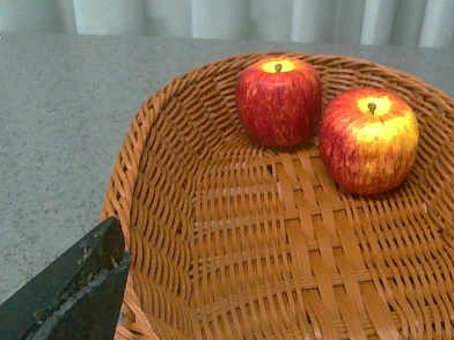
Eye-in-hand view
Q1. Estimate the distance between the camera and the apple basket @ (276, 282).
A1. About 26.2 cm.

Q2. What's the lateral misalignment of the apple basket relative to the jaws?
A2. Left by 0.4 cm.

